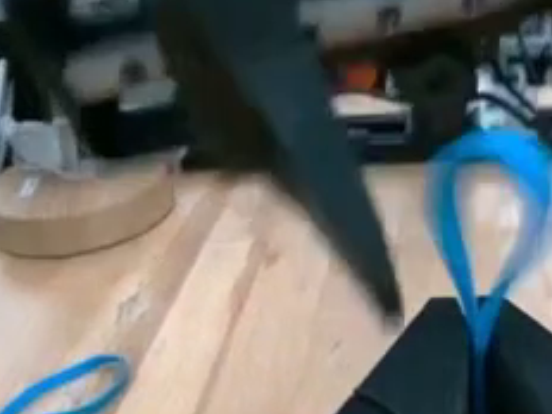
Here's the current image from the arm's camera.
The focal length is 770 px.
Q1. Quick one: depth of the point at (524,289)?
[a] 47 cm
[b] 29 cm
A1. a

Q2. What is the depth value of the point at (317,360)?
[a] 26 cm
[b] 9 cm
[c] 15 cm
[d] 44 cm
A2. d

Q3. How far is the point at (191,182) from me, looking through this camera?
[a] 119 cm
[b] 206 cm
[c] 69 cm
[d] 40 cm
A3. c

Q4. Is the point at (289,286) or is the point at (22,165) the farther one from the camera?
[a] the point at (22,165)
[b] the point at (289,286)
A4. a

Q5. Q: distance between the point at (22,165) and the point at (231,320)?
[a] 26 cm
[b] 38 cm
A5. a

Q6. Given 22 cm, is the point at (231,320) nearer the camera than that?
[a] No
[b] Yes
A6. a

